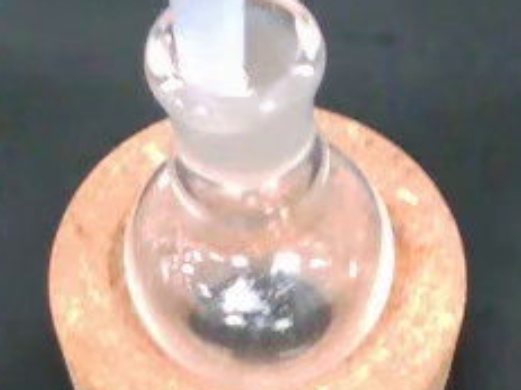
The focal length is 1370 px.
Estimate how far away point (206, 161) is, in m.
0.22
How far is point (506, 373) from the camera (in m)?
0.28
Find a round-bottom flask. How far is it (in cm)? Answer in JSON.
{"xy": [258, 235], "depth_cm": 23.1}
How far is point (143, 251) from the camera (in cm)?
24.5
